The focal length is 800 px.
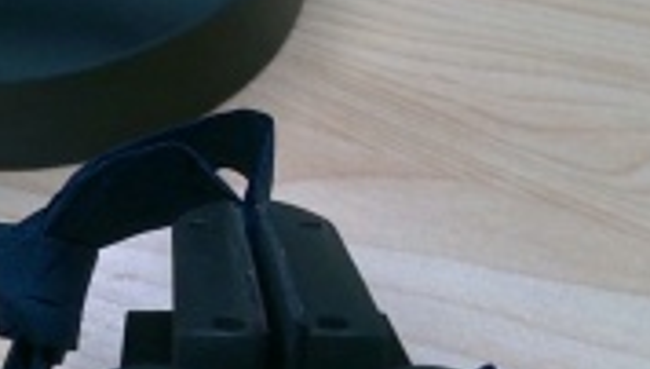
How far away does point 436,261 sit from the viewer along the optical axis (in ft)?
0.576

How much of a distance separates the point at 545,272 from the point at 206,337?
114mm

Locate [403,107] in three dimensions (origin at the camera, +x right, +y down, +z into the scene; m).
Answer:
(0.018, -0.018, 0.203)

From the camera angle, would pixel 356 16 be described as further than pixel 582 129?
Yes

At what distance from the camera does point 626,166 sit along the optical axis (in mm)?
196

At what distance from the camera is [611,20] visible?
0.747ft

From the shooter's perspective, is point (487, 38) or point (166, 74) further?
point (487, 38)

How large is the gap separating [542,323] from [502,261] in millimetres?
16

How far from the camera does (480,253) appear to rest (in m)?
0.178

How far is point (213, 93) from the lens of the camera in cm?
19.4

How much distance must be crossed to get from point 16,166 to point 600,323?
0.133m

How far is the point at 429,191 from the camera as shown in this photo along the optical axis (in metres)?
0.187

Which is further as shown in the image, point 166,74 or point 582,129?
point 582,129

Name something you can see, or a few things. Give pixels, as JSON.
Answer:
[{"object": "dark blue fabric strap", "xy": [38, 250]}]

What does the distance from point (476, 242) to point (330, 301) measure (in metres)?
0.099

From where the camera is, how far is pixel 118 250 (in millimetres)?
171

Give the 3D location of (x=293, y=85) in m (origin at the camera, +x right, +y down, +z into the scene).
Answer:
(-0.009, -0.025, 0.206)

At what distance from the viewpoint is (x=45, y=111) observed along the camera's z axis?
0.168 metres
